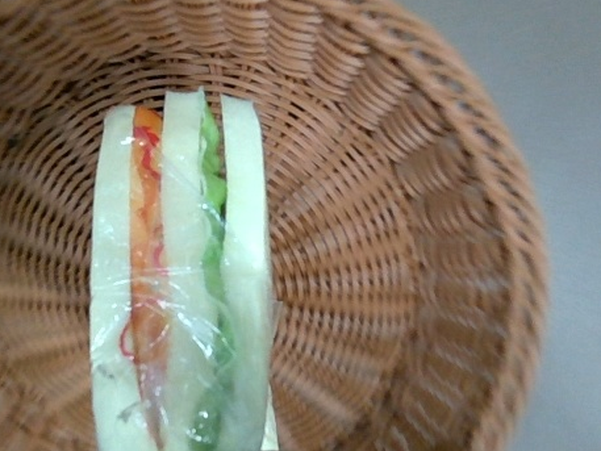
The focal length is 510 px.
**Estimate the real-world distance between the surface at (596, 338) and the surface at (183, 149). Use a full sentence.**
The surface at (183, 149) lies at a distance from the surface at (596, 338) of about 9.8 inches.

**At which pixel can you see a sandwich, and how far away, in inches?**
(182, 301), 4.3 inches

